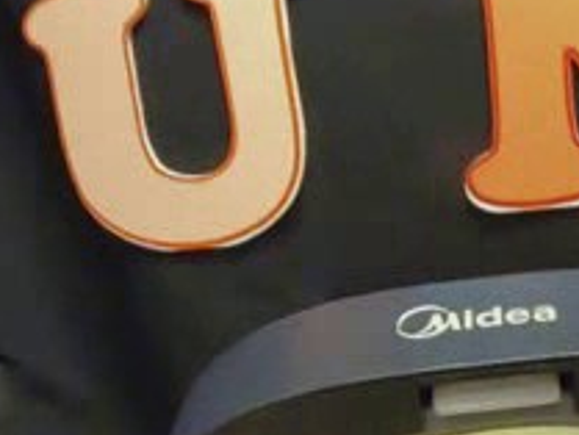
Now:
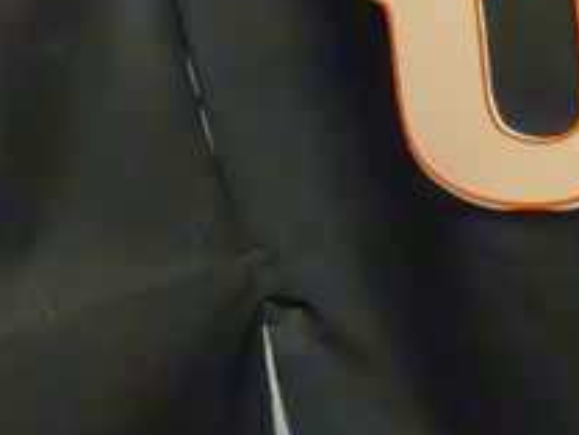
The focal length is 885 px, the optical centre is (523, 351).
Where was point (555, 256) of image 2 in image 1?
[221, 293]
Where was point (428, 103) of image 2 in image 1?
[89, 149]
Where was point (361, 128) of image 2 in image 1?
[40, 176]
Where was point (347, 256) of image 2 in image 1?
[44, 305]
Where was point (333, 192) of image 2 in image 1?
[22, 242]
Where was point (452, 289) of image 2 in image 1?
[139, 331]
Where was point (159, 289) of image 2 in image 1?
out of view
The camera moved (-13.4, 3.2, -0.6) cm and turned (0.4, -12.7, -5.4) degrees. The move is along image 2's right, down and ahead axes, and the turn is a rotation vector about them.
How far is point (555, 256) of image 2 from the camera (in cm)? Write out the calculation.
Same point in image 1: (221, 293)
Lens distortion: too large to triangulate
Estimated depth: about 89.3 cm
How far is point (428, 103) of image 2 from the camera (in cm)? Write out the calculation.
Same point in image 1: (89, 149)
Lens distortion: too large to triangulate
Estimated depth: about 89.6 cm
